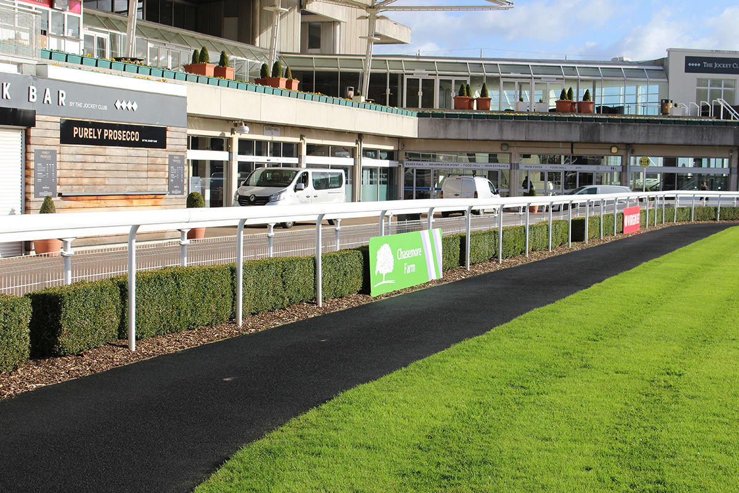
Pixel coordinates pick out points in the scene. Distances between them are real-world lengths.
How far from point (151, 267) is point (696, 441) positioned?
5.84m

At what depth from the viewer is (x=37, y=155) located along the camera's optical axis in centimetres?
1680

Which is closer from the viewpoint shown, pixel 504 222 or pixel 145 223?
pixel 145 223

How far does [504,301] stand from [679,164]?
36.4 m

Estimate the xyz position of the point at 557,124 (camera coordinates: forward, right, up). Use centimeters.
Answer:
(4131, 1024, 667)

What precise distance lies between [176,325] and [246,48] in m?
31.6

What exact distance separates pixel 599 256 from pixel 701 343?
32.8 ft

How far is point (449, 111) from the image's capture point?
4362 cm

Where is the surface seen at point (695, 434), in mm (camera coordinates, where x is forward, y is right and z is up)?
(5094, 2195, -1262)

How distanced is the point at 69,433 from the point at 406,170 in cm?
3828

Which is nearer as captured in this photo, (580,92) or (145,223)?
(145,223)

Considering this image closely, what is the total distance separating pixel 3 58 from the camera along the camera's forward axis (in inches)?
643

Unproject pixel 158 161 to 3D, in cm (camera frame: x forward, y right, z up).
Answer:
(2042, -569, 229)

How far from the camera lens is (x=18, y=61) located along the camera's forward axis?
658 inches

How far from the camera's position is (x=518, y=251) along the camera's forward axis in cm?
1731

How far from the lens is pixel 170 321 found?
26.4ft

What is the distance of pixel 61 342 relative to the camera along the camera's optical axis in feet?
22.6

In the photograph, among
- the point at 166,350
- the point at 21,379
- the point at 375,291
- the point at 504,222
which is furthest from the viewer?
the point at 504,222

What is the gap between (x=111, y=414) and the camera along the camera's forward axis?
5516 mm

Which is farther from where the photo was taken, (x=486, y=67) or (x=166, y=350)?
(x=486, y=67)

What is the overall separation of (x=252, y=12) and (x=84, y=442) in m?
38.9

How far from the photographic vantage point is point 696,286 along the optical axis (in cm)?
1191

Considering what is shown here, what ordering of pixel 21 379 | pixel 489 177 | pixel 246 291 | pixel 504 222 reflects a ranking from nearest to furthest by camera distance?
pixel 21 379 → pixel 246 291 → pixel 504 222 → pixel 489 177
